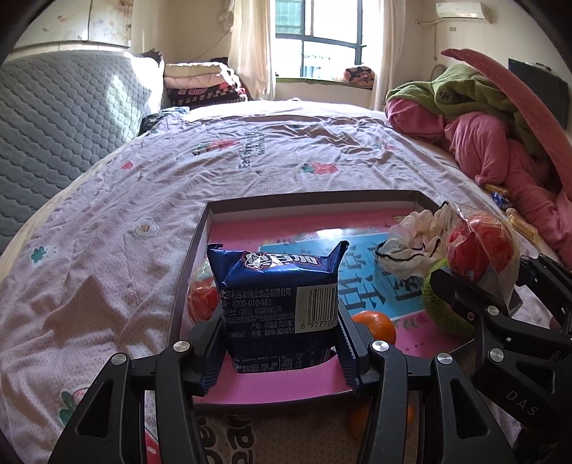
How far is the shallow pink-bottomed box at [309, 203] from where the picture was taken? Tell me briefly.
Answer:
Close to 11.0 in.
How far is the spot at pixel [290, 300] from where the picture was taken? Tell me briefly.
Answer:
Close to 3.3 in.
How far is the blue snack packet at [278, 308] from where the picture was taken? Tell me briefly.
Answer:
Close to 3.2 in.
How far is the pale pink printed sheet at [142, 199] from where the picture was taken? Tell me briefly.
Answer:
Close to 12.0 in.
